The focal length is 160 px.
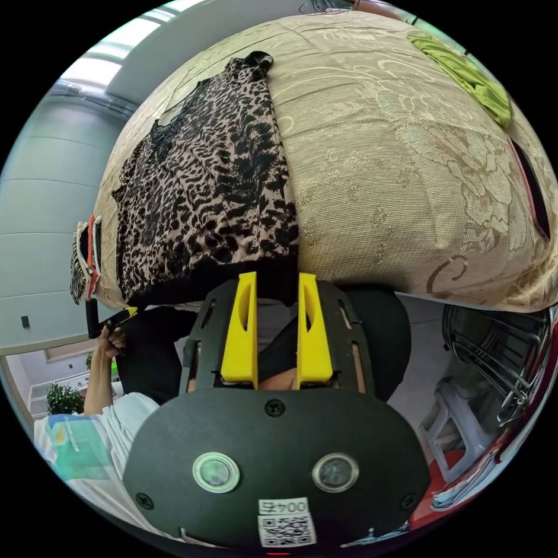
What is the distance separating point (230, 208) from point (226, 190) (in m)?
0.036

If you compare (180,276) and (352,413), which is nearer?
(352,413)

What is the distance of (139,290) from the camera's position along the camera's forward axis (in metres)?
0.360

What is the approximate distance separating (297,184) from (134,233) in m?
0.451

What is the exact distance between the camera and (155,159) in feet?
1.141

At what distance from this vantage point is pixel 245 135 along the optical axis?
220 mm

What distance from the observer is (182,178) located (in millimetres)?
269

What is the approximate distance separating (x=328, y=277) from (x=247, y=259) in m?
0.103

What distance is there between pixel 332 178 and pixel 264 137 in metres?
0.128

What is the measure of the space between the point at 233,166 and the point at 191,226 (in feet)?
0.412

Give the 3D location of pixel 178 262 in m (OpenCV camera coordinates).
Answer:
(-0.186, -0.032, 0.273)

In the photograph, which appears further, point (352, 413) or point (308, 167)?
point (308, 167)

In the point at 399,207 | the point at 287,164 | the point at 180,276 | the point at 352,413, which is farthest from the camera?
the point at 180,276

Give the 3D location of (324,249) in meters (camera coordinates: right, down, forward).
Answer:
(0.052, -0.034, 0.185)

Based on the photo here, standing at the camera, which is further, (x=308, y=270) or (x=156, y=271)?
(x=156, y=271)

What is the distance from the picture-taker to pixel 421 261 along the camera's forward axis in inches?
6.01

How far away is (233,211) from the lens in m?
0.220

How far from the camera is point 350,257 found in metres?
0.177

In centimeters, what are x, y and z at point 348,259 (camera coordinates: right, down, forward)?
(7.9, -2.3, 17.8)

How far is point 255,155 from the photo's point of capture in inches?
8.07

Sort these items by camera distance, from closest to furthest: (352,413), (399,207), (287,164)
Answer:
(352,413)
(399,207)
(287,164)

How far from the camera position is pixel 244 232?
0.214 m

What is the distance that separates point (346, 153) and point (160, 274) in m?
0.391
